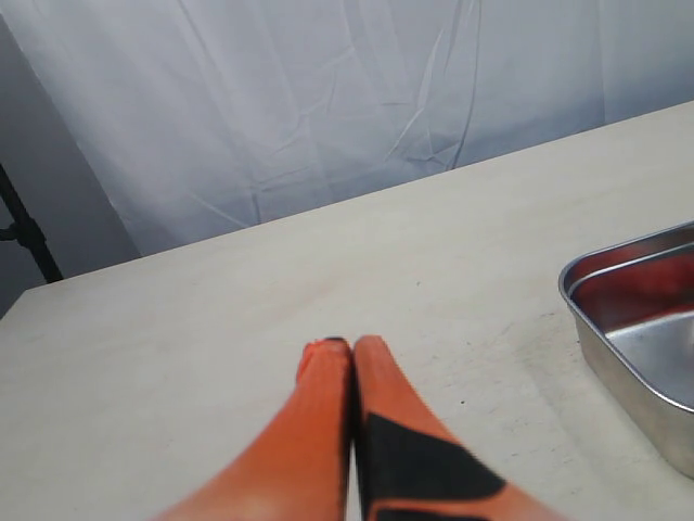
When the point at (56, 49) and the point at (91, 472) are compared by camera distance, the farther is the point at (56, 49).
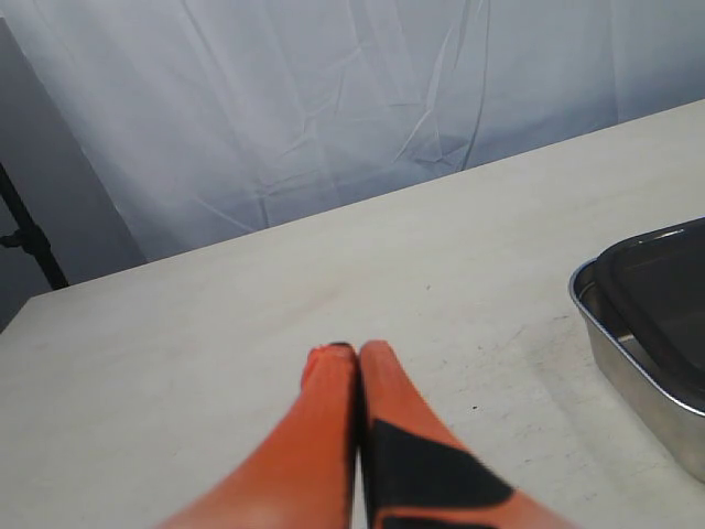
When the point at (492, 304) and the point at (58, 368) are compared by camera distance, the farther is the point at (58, 368).
